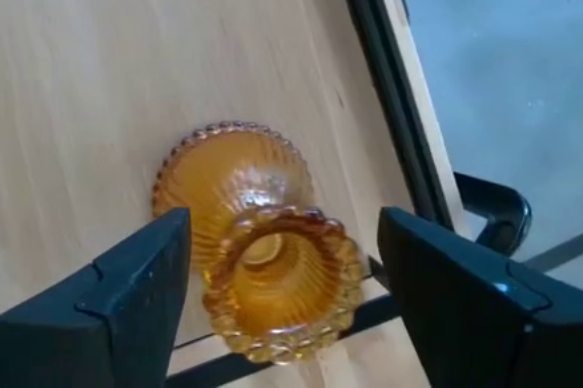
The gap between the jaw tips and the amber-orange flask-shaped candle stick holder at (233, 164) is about 2 in.
